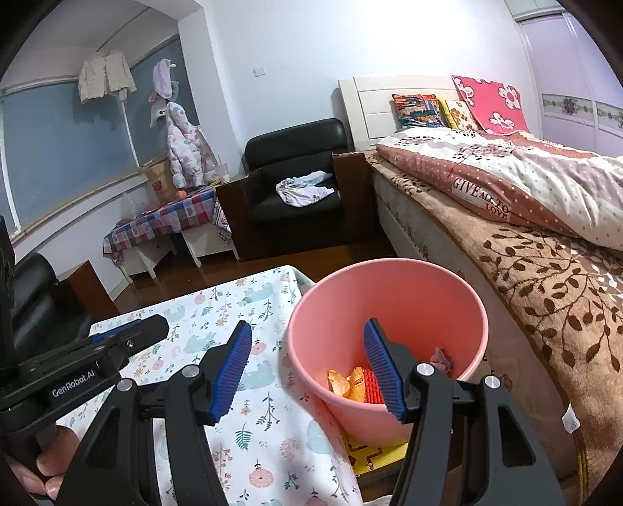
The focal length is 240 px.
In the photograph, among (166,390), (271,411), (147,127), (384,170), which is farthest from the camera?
(147,127)

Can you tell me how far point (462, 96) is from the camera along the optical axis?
51.87 inches

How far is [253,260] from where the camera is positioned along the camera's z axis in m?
1.583

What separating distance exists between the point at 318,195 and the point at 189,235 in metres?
0.971

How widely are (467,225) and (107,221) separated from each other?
8.215 ft

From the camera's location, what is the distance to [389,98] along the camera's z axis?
1.447 meters

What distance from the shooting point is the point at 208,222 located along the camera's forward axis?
147.5cm

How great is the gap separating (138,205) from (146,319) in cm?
205.1

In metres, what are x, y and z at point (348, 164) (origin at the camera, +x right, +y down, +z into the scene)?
(0.211, -0.543, 1.217)

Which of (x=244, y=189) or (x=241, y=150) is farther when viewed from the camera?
(x=241, y=150)

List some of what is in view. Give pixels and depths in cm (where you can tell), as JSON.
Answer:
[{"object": "pink bin", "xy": [389, 311], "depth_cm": 34.9}, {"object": "bed", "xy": [526, 272]}, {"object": "red mesh scrap", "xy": [372, 385]}]

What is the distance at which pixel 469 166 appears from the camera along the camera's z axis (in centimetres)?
45.2

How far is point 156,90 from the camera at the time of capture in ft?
4.129

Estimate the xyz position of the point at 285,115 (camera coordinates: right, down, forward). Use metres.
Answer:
(-0.200, -1.228, 1.694)

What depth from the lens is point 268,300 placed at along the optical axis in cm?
37.4

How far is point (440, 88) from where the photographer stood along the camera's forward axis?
52.65 inches

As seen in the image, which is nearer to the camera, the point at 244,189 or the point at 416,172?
the point at 416,172

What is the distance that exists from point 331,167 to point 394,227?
2.690 feet
